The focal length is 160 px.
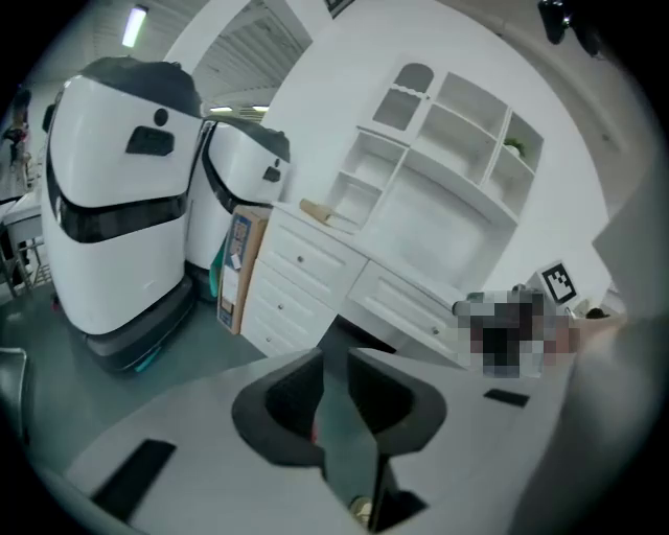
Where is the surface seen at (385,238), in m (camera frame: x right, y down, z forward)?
(0.346, -0.203, 1.020)

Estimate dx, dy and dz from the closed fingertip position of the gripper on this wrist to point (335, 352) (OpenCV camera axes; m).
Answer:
(0.003, 0.565, 0.975)

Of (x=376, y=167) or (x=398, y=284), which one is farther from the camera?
(x=376, y=167)

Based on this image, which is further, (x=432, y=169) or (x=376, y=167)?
(x=376, y=167)

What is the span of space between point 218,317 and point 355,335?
104.3cm

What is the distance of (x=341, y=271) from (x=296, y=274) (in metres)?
0.173

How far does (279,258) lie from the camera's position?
0.579 metres

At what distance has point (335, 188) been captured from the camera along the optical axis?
2.799 feet

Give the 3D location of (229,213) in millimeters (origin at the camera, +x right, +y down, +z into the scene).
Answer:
(-540, -288, 709)

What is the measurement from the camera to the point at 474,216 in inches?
31.26

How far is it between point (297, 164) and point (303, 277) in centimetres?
99.6

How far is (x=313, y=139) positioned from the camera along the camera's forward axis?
98.9 cm

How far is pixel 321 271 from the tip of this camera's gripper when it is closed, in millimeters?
432

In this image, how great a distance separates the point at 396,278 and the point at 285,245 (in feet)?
1.298

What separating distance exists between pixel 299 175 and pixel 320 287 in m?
0.978

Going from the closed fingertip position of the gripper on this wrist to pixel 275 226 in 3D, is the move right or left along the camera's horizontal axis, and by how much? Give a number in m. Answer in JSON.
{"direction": "left", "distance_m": 0.223}

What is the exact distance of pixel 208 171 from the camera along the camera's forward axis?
59.8 cm

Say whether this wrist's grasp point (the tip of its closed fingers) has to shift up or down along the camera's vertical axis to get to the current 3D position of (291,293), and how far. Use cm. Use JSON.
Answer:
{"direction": "down", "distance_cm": 4.1}

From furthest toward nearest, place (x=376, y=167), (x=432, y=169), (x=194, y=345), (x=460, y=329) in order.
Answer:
(x=376, y=167) > (x=432, y=169) > (x=194, y=345) > (x=460, y=329)

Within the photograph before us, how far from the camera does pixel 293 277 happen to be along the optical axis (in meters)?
0.580

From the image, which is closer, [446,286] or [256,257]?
[256,257]

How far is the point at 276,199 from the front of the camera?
1036mm

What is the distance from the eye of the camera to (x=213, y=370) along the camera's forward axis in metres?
0.570

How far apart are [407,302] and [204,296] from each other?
106.7 centimetres

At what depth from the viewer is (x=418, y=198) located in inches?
35.15

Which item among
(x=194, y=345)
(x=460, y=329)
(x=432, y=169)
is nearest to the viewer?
(x=460, y=329)

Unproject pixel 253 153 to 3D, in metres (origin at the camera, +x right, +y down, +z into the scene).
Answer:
(-0.403, -0.586, 0.640)
